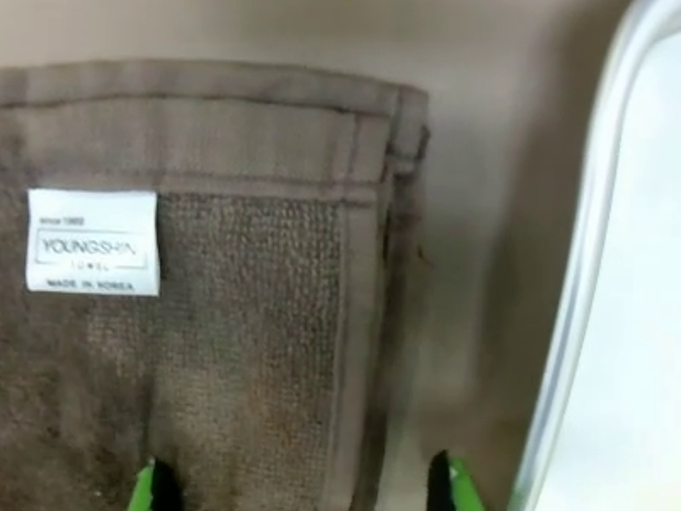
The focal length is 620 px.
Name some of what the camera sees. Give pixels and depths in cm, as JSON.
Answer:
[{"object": "folded brown towel", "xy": [74, 378], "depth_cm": 13.8}]

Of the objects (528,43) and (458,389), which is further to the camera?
(458,389)

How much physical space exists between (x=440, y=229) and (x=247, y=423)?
65 mm

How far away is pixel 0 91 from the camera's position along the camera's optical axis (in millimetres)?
123

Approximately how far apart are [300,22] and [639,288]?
106 millimetres

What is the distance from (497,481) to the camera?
16.5cm

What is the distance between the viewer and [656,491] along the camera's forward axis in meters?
0.169

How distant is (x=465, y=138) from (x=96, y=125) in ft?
0.269

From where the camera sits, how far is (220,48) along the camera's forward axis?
13.4cm

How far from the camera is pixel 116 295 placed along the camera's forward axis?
131 millimetres

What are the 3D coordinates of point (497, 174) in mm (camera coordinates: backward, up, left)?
(-144, 19, -37)

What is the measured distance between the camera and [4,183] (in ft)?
0.404

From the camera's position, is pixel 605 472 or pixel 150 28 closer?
pixel 150 28

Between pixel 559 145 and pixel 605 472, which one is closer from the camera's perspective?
pixel 559 145

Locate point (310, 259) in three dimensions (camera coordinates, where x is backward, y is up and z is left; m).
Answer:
(-0.129, -0.001, 0.006)

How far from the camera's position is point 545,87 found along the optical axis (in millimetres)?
139

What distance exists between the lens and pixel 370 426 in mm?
153

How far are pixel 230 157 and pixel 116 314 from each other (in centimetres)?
4.4
